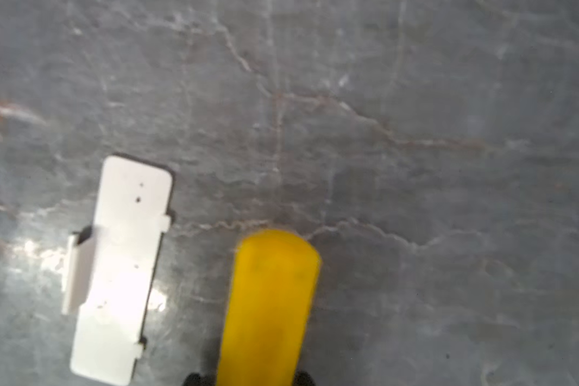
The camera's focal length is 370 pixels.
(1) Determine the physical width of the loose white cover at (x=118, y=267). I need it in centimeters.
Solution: Around 2.1 cm, I'd say.
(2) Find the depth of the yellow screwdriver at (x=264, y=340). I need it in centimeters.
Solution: About 8.0 cm from the camera.
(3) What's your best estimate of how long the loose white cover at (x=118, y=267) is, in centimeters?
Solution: 5.9 cm end to end.
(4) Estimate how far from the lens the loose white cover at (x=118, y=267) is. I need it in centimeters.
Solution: That's 9.3 cm.
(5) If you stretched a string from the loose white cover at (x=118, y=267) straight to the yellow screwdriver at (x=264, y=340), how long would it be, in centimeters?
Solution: The distance is about 4.1 cm.
